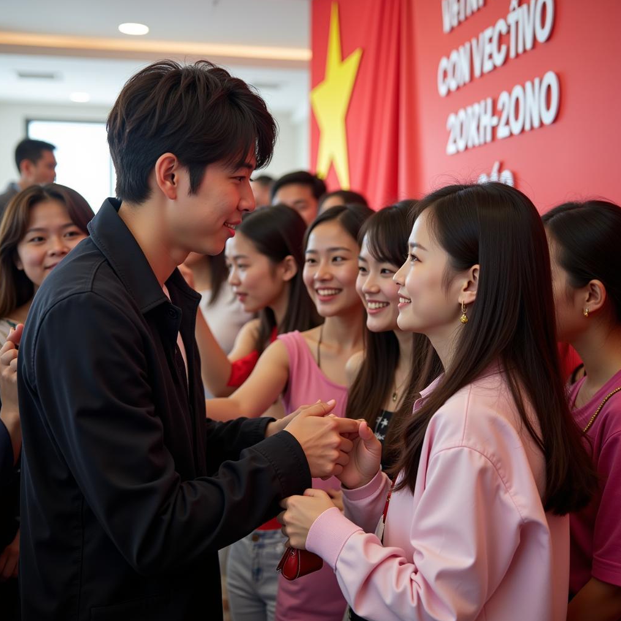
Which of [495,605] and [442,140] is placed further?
[442,140]

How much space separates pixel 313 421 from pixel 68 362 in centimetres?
46

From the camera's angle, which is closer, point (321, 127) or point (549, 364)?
point (549, 364)

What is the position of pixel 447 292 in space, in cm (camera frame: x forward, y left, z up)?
(119, -24, 3)

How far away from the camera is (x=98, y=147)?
1107cm

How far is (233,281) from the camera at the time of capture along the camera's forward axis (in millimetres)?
2539

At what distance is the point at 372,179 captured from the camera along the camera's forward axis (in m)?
4.26

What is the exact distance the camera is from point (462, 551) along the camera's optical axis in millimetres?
984

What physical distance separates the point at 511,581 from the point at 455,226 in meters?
0.59

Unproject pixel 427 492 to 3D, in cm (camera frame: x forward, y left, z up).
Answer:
(103, -18, -27)

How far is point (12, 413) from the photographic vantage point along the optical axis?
1.52m

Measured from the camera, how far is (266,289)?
2.48 m

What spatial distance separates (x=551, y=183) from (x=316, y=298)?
0.94 meters

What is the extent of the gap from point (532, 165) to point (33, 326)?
1.97 metres

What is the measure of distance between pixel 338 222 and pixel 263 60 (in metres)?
5.83

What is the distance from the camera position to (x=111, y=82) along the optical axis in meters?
8.81

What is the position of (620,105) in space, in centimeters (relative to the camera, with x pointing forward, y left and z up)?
(201, -92, 61)

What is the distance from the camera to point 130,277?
1.16 m

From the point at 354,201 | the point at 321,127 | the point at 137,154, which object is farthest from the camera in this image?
the point at 321,127

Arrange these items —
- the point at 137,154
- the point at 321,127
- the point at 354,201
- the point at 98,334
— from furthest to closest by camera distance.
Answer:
the point at 321,127, the point at 354,201, the point at 137,154, the point at 98,334

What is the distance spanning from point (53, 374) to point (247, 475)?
346 millimetres

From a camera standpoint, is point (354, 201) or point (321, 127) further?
point (321, 127)

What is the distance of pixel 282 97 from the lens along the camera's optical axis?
9865mm
